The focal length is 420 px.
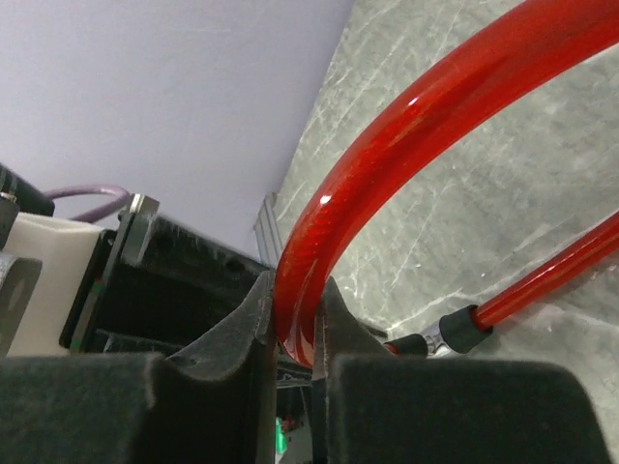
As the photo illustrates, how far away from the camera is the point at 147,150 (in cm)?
56.9

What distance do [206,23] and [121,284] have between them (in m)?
0.406

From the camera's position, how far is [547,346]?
8.31 inches

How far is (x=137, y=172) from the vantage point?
0.590 m

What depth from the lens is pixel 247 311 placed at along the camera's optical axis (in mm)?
104

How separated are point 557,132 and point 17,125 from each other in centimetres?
57.5

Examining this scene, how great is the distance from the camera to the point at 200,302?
0.585ft

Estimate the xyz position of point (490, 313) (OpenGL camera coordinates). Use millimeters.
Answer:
(101, -45, -230)

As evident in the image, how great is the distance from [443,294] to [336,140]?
241 millimetres

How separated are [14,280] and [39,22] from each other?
0.438 metres

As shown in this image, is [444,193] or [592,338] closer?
[592,338]

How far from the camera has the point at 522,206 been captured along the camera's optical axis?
0.767ft

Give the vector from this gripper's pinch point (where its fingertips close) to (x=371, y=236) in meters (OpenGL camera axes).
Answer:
(0.059, 0.014, -0.227)

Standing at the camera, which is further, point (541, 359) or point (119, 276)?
point (541, 359)

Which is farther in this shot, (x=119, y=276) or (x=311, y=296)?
(x=119, y=276)

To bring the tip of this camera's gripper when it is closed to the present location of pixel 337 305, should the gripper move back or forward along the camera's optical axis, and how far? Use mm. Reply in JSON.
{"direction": "back", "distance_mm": 40}

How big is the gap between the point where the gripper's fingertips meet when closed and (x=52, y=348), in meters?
0.098

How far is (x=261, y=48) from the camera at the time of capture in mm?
503

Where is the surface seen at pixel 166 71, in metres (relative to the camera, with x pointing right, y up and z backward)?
(-0.171, 0.193, -0.502)

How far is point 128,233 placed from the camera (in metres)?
0.168

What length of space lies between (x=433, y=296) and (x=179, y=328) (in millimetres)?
185

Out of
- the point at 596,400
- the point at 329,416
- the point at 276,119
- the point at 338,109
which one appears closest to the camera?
the point at 329,416

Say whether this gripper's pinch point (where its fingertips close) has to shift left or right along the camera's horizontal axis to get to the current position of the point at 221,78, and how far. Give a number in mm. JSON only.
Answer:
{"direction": "left", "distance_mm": 107}

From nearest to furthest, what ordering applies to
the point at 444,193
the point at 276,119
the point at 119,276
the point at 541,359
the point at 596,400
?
the point at 119,276
the point at 596,400
the point at 541,359
the point at 444,193
the point at 276,119

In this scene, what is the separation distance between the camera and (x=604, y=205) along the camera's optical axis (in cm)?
19.3

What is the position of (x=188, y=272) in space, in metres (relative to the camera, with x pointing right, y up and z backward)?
(-0.050, -0.017, -0.174)

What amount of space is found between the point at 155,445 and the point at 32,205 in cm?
21.6
